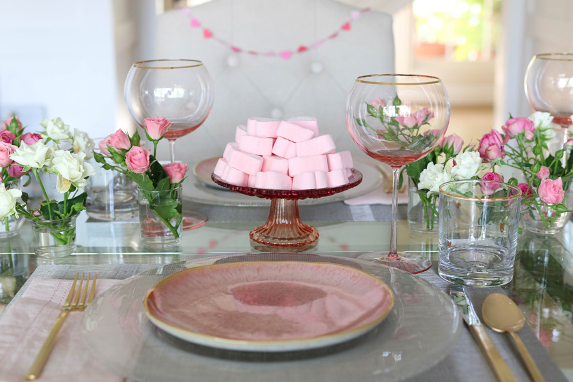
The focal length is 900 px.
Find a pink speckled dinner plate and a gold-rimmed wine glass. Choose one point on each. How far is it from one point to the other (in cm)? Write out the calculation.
Pink speckled dinner plate: pixel (269, 305), depth ≈ 88.6 cm
Gold-rimmed wine glass: pixel (397, 135), depth ≈ 101.2 cm
Gap across the image ≈ 22.4 cm
Depth gap = 101.2 - 88.6 = 12.6 cm
Straight-line distance = sqrt(gap across the image^2 + depth gap^2) = sqrt(22.4^2 + 12.6^2) = 25.7 cm
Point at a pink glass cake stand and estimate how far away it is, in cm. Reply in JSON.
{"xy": [287, 212], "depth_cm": 115.0}
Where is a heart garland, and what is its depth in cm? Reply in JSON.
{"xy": [277, 53], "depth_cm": 198.4}
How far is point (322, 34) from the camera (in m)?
1.977
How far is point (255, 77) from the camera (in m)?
1.989
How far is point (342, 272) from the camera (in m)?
0.935
